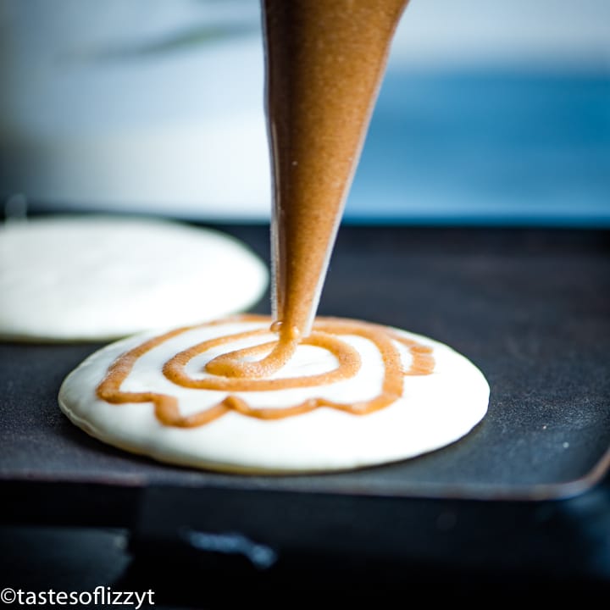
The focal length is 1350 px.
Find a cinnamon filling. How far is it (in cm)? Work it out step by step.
Pixel: (272, 357)
Endpoints: (97, 390), (432, 357)
Span in the image = √((432 - 97)² + (390 - 357)²) = 337 px
Actual span ≈ 9.2 cm
Distance = focal length × actual span / span in the image = 1350 × 9.2 / 337 = 36.9 cm
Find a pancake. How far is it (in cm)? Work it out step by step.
Pixel: (283, 407)
Endpoints: (59, 397), (486, 397)
Span in the image = 486 - 59 = 427 px
Actual span ≈ 11.4 cm
Distance = focal length × actual span / span in the image = 1350 × 11.4 / 427 = 36.0 cm
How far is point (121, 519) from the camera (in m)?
0.332
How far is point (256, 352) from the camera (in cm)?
37.9
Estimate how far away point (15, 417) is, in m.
0.378
